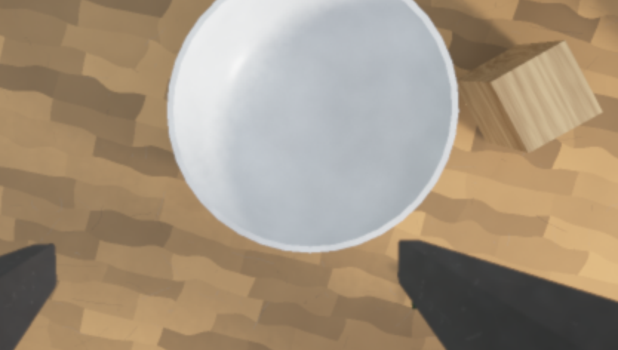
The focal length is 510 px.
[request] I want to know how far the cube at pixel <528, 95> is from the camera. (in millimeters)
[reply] 277
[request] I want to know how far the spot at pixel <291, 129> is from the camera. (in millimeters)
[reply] 298
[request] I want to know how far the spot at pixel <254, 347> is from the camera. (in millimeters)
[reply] 325
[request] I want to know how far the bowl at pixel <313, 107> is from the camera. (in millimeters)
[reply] 297
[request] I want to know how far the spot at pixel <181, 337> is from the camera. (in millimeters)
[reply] 316
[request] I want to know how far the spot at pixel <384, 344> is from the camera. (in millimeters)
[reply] 338
